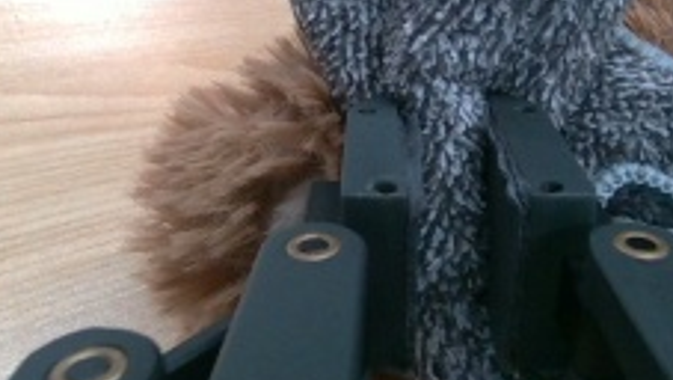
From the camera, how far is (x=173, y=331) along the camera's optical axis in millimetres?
183

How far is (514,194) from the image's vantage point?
0.083 meters

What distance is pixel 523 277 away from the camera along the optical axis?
8.2 cm

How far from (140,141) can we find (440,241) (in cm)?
14.5

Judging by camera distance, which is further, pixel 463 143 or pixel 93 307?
pixel 93 307

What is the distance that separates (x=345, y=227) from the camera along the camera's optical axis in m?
0.083

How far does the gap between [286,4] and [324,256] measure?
22.0cm

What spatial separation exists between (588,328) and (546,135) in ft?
0.101

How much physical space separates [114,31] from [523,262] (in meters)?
0.201

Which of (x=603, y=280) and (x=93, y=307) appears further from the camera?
(x=93, y=307)

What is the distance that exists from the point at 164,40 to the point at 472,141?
174 millimetres

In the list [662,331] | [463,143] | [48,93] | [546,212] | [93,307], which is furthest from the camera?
[48,93]

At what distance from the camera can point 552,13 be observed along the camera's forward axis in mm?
103

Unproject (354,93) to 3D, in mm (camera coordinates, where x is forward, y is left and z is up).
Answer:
(112, -3, 17)

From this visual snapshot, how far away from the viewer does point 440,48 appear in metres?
0.104

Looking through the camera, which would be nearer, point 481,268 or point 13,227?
point 481,268

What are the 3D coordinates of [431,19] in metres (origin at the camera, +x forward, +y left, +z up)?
(0.104, -0.016, 0.028)

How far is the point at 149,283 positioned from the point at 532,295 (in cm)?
13.2

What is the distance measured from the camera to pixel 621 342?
6.3 cm

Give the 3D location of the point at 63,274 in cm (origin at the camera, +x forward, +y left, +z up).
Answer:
(18.4, 7.4, -2.3)

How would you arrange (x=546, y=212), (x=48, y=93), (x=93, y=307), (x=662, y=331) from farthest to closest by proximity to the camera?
(x=48, y=93) → (x=93, y=307) → (x=546, y=212) → (x=662, y=331)

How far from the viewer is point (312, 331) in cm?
6.3

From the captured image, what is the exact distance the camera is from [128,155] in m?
0.211
